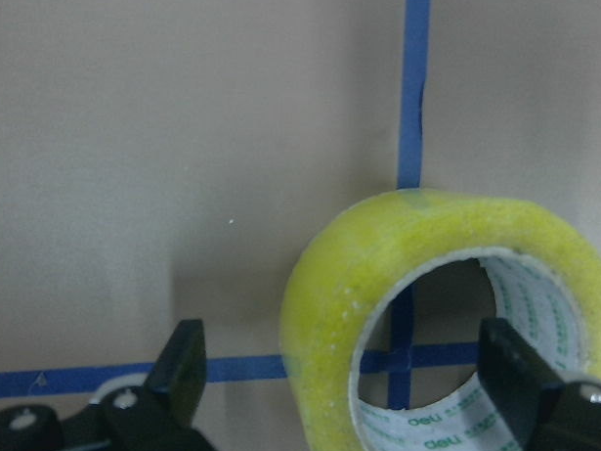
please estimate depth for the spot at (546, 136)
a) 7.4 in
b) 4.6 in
a
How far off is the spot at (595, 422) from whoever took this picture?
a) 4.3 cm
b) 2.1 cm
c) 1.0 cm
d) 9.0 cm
d
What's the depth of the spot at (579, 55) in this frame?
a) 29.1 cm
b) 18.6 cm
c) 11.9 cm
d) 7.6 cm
b
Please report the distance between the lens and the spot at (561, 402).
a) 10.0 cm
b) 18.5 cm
a
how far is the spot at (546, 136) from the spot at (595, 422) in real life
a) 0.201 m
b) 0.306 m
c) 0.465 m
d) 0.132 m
d
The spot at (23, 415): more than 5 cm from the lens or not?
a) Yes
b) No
a
